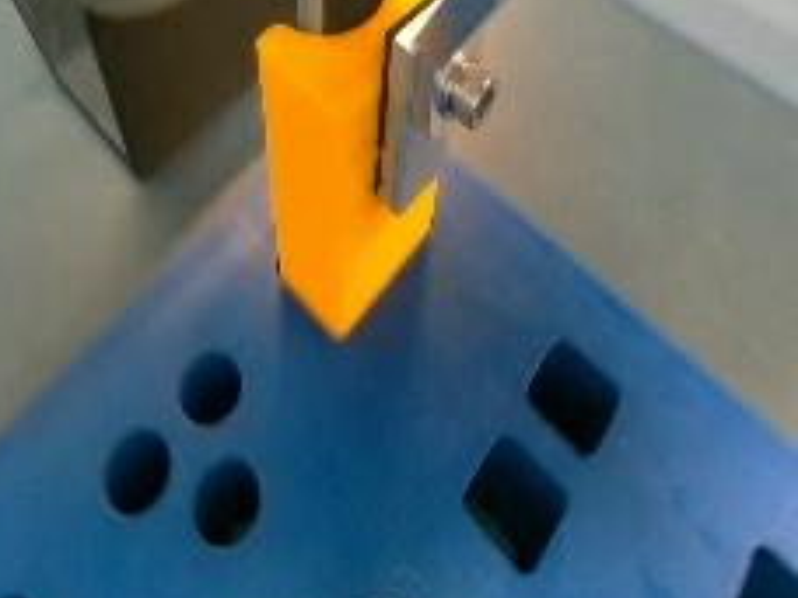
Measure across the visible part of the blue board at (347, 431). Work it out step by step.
Actual size ≈ 22.3 cm
Endpoints: (8, 431), (768, 431)
Apparent size = 768 - 8 = 760 px
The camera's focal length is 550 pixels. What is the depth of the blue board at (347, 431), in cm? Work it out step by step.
Distance from the camera = focal length × actual size / apparent size = 550 × 22.3 / 760 = 16.1 cm
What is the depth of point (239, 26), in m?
0.262
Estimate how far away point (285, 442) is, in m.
0.158
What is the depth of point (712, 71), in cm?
30.5
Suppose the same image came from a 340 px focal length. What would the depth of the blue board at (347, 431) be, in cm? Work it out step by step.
Distance from the camera = focal length × actual size / apparent size = 340 × 22.3 / 760 = 10.0 cm
